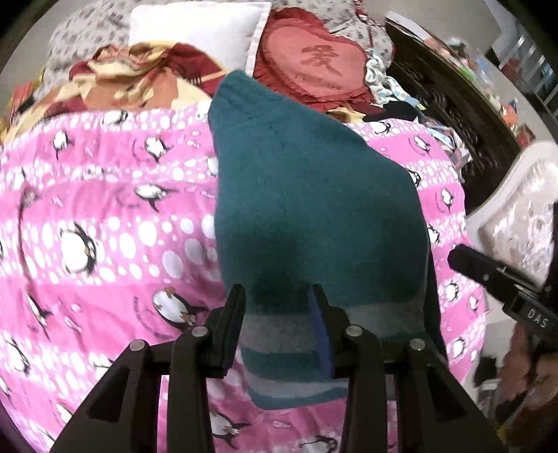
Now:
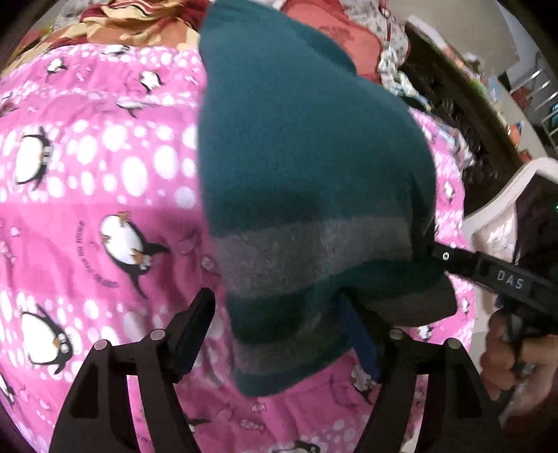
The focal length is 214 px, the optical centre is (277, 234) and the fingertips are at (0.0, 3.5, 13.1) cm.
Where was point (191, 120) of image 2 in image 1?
[207, 210]
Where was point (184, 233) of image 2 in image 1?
[216, 298]
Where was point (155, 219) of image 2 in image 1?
[194, 290]
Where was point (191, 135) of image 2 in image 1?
[209, 225]
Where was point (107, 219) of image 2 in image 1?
[157, 294]
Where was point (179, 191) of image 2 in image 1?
[209, 272]
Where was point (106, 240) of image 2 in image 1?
[159, 308]
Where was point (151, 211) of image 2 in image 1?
[190, 286]
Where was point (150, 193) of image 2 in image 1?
[188, 275]
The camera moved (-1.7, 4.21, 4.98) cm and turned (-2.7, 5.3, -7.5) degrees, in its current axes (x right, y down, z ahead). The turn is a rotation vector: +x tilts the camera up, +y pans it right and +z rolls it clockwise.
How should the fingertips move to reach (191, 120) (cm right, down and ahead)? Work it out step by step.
Match in image 1: (207, 210)
Lens distortion: too large to triangulate
Depth ≈ 13.2 cm
Right of the camera ≈ -6.3 cm
Down from the camera ≈ -8.3 cm
Offset = (right, down, depth) - fingertips = (-6.3, -8.3, 13.2) - (0.0, 3.5, 13.1) = (-6.3, -11.8, 0.1) cm
Between the fingers? no
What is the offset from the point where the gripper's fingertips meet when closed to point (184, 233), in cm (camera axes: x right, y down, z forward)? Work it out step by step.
Match in image 1: (216, 298)
Lens distortion: too large to triangulate
Depth ≈ 13.8 cm
Right of the camera ≈ -6.4 cm
Down from the camera ≈ 0.0 cm
Offset = (right, down, depth) - fingertips = (-6.4, 0.0, 13.8) - (0.0, 3.5, 13.1) = (-6.4, -3.5, 0.7) cm
Between the fingers? no
